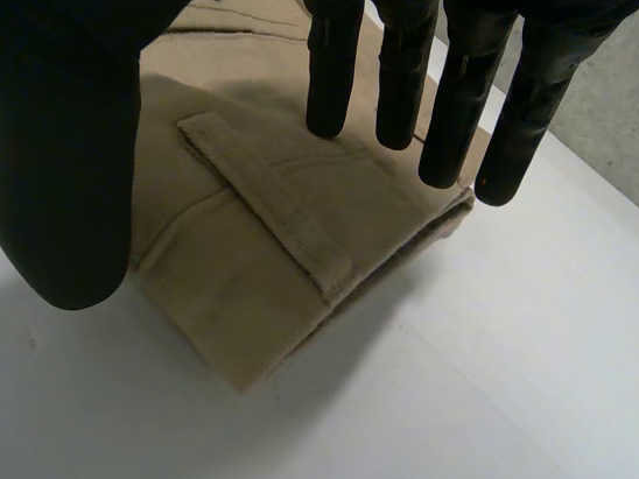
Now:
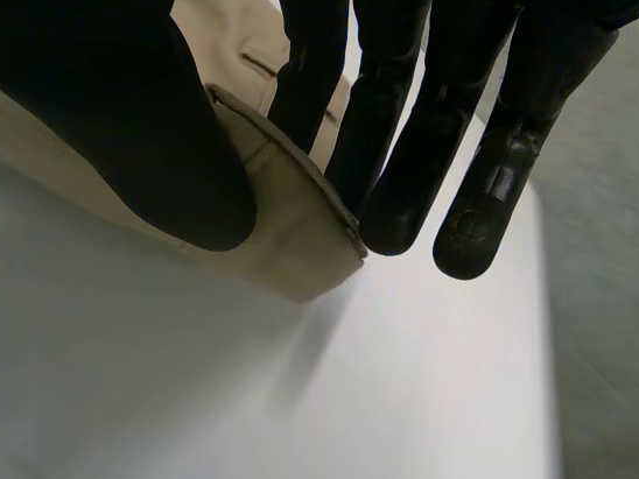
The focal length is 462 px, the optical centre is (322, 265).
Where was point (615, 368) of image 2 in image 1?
out of view
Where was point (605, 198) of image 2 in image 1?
out of view
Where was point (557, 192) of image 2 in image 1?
out of view
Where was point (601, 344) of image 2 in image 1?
out of view
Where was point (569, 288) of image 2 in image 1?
out of view
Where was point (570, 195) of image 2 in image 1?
out of view
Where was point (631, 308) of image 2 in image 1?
out of view
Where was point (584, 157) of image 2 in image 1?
out of view
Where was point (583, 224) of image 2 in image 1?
out of view
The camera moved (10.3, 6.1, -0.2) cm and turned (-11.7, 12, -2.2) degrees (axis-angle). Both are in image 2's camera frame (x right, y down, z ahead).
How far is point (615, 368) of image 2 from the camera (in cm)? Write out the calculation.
In image 1: out of view, so can't triangulate
Estimated depth: about 81.8 cm
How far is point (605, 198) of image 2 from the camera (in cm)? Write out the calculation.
In image 1: out of view, so can't triangulate
Estimated depth: about 65.4 cm
